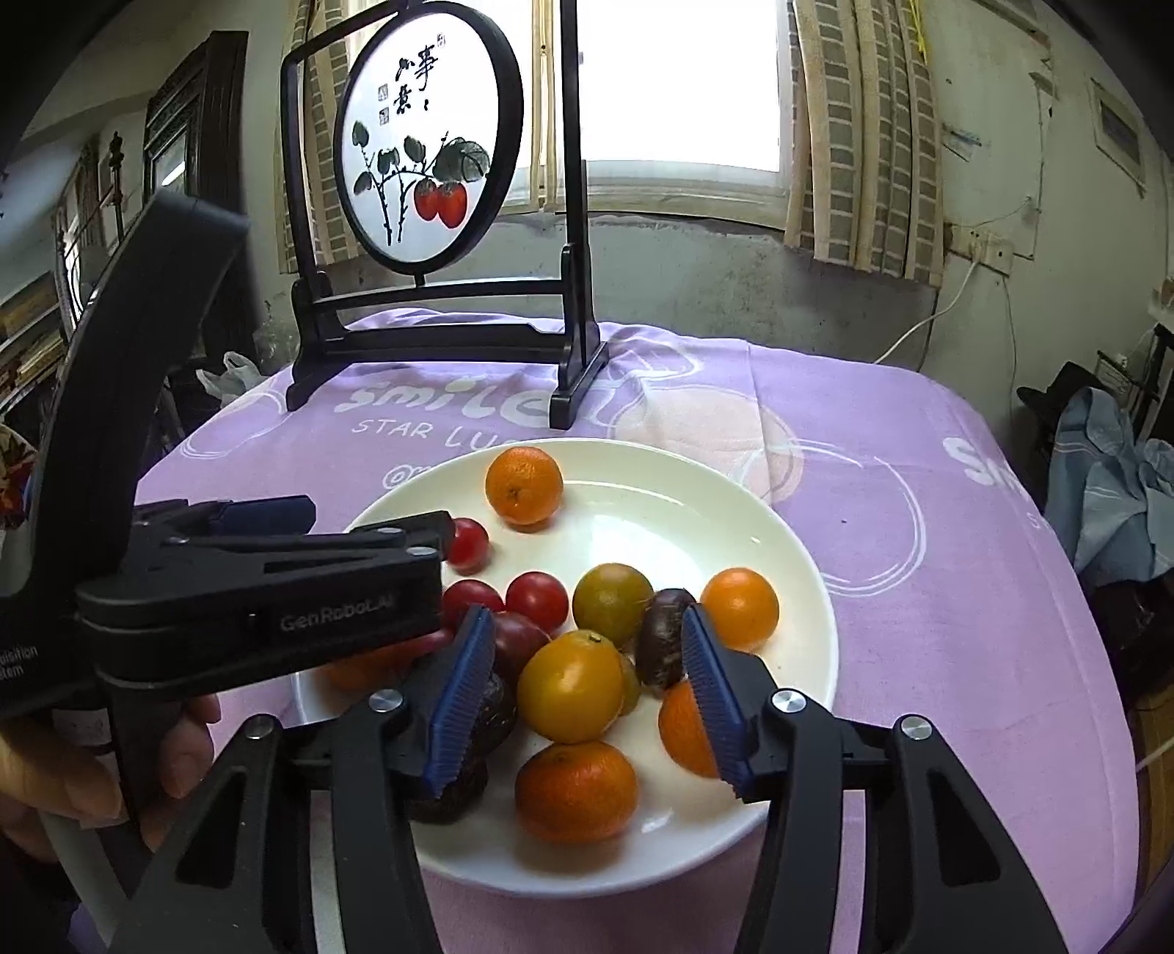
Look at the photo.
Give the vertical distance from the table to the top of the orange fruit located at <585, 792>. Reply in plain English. The top of the orange fruit located at <585, 792> is 3.9 cm above the table.
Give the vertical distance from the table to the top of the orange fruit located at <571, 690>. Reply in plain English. Measured up from the table, the highest point of the orange fruit located at <571, 690> is at 5.8 cm.
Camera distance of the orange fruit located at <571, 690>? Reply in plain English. The depth of the orange fruit located at <571, 690> is 13.6 cm.
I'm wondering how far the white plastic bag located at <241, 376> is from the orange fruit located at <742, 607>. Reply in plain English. The 3D distance between the orange fruit located at <742, 607> and the white plastic bag located at <241, 376> comes to 127.3 cm.
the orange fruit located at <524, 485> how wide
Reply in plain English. The orange fruit located at <524, 485> is approximately 4.6 cm in width.
